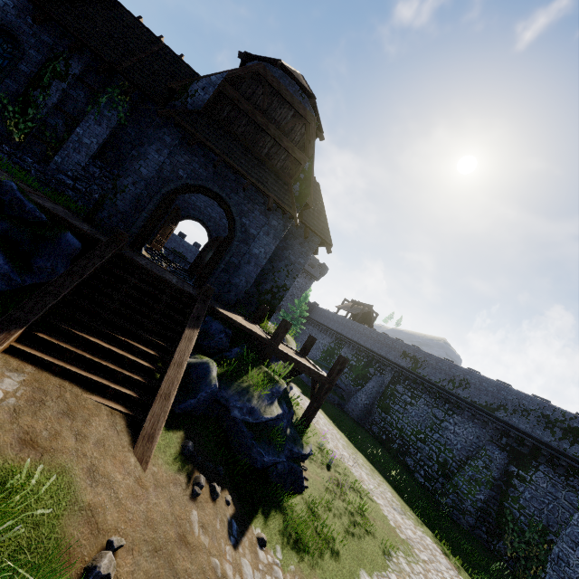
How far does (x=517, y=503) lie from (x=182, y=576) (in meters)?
24.0

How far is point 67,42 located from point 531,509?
34.7 m

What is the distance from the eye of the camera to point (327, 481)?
41.4 feet

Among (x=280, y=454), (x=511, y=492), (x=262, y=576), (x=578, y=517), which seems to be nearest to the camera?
(x=262, y=576)

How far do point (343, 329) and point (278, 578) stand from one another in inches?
1508

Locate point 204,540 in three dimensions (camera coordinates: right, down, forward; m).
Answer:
(-1.54, 4.58, 5.29)

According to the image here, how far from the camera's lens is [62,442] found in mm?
4242

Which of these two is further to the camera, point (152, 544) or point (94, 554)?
point (152, 544)

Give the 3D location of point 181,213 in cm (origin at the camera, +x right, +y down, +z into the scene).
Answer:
(-813, -568, 2177)

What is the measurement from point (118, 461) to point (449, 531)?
20443 millimetres

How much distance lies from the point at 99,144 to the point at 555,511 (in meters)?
31.5

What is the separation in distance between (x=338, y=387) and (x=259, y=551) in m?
29.3

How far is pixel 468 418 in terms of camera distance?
78.8 feet

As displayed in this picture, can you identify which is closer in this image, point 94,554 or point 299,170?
point 94,554

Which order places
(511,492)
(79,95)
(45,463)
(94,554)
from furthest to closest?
(511,492)
(79,95)
(45,463)
(94,554)

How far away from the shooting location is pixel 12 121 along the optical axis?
37.3 ft

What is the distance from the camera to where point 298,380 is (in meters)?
32.8

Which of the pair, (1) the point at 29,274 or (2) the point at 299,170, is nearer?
(1) the point at 29,274

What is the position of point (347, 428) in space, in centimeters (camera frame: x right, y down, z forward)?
(522, 1241, 2588)

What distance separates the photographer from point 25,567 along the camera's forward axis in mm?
3035

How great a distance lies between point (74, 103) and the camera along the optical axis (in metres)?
12.2

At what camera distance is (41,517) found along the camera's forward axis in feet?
11.1

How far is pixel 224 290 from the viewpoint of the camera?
12.3 meters
